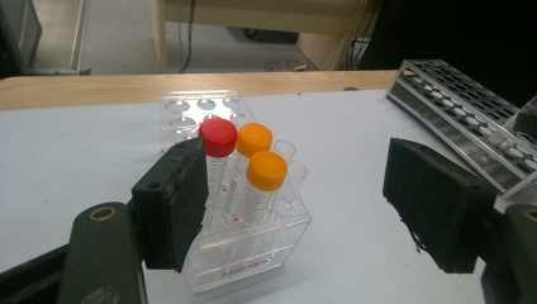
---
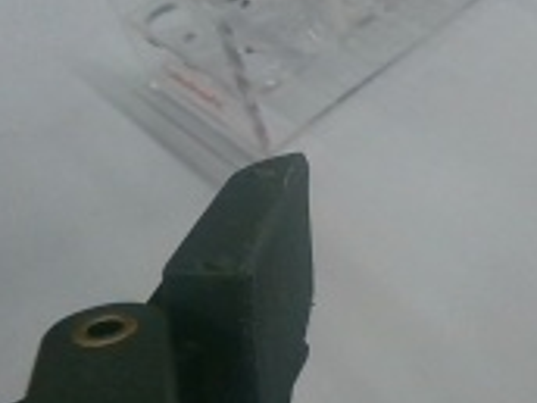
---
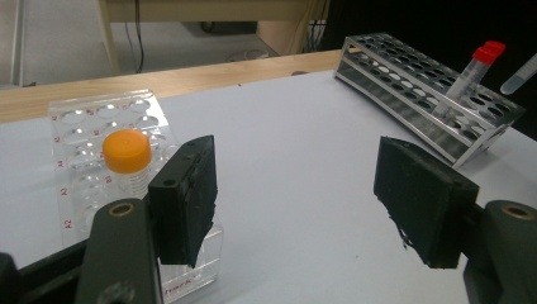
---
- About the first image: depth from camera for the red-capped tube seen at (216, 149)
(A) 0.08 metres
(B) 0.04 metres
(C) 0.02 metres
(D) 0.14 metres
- D
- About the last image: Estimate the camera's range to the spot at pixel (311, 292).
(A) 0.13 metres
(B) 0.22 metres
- B
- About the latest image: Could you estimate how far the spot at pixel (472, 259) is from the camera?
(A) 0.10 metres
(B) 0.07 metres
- B
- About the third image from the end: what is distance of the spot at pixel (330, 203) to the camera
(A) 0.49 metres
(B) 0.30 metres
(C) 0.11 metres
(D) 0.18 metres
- B
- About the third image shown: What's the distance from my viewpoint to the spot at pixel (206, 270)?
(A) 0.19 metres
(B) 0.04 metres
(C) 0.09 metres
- A
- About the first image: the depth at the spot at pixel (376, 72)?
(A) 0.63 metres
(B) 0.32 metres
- A
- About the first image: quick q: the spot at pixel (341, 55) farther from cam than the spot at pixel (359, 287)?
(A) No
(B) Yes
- B
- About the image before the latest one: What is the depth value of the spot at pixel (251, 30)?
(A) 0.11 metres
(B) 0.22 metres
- B
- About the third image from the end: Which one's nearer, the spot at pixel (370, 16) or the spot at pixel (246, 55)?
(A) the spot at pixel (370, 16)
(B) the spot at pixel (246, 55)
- A
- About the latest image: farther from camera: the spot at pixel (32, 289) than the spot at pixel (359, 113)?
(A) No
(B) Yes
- A
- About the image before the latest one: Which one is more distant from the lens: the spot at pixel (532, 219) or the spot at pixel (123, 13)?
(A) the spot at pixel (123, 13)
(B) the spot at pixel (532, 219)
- A
